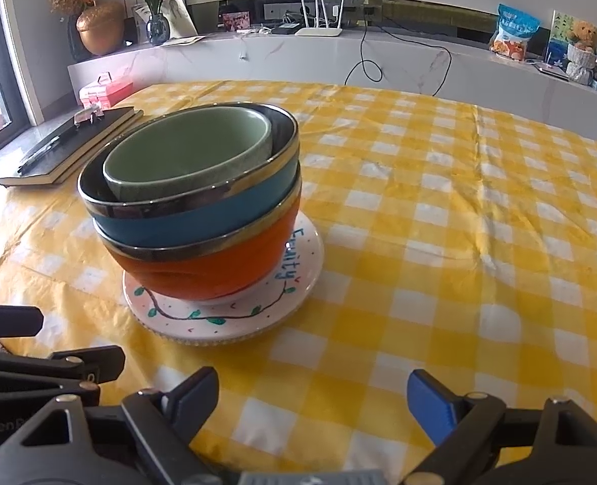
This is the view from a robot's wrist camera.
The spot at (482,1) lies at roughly 136.7 centimetres from the camera.
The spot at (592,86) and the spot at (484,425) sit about 191.9 centimetres from each other.
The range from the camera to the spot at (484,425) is 7.1 centimetres.
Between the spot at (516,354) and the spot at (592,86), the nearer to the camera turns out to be the spot at (516,354).
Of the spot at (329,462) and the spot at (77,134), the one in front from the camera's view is the spot at (329,462).
